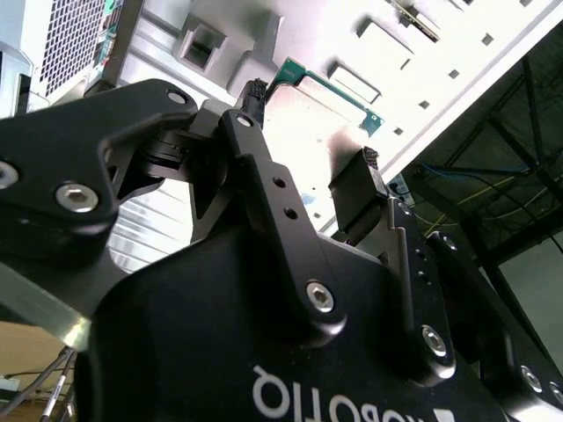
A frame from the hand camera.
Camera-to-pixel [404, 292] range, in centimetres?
8.8 cm
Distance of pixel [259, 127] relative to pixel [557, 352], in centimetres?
144.6 cm
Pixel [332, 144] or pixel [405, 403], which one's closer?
pixel [405, 403]
